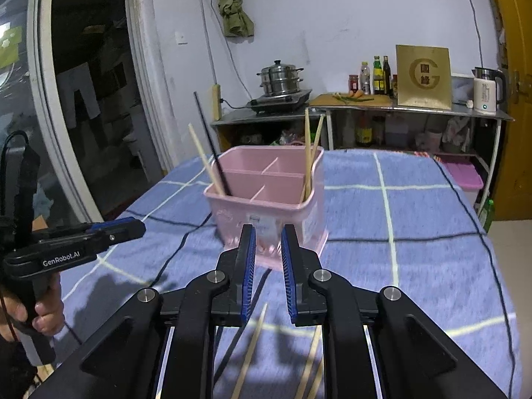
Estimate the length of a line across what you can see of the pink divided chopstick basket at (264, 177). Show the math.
True size ≈ 17.5 cm
Opposite edges: (262, 146), (268, 267)
Size in the image = √((268 − 262)² + (267 − 146)²) = 121 px
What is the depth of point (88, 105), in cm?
193.2
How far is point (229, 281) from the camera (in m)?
0.075
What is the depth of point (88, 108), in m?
1.935
